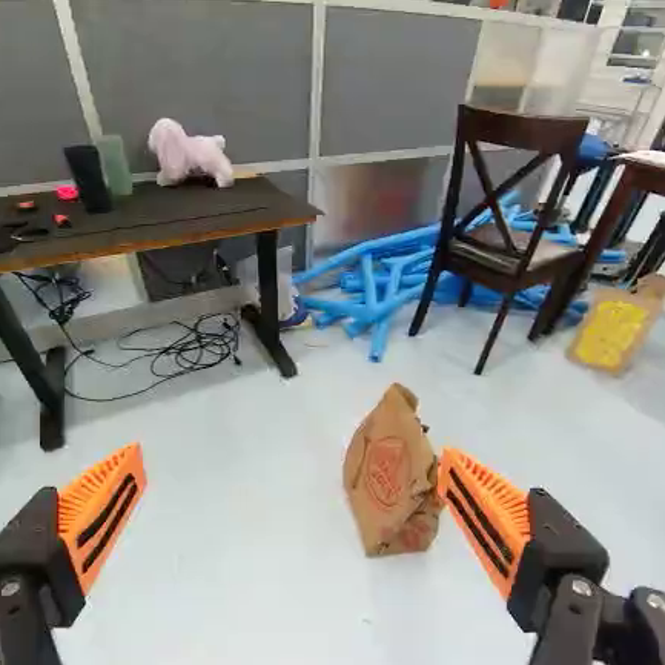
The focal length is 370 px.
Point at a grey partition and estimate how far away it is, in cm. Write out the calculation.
Location: (194, 88)
Edges: (91, 84), (309, 84)
Size in the image = 309 - 91 = 218 px
Physical size: about 81.5 cm
Depth = focal length * physical size / size in the image = 370 * 81.5 / 218 = 138.3 cm
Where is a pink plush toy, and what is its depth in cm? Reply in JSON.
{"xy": [191, 152], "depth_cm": 132.1}
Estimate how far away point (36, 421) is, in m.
1.329
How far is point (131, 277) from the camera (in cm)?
163.9
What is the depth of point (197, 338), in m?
1.737
